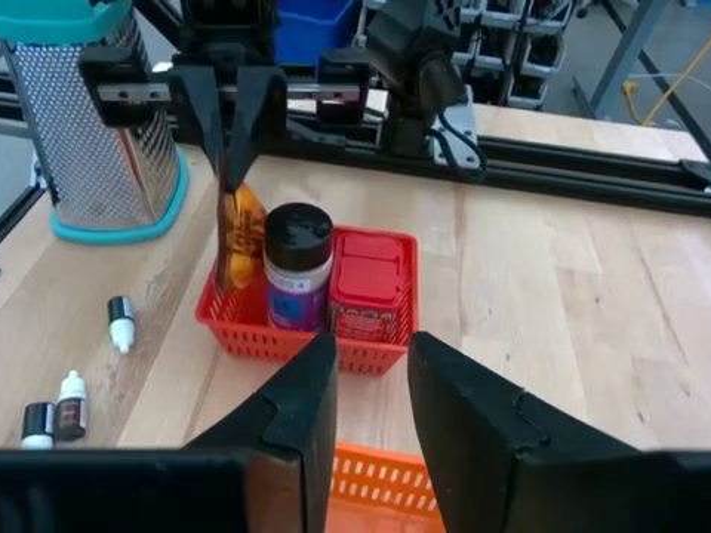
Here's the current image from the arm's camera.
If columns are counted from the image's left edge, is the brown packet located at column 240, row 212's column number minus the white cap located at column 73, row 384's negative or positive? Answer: Positive
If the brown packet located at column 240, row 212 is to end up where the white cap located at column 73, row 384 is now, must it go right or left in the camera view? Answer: Left
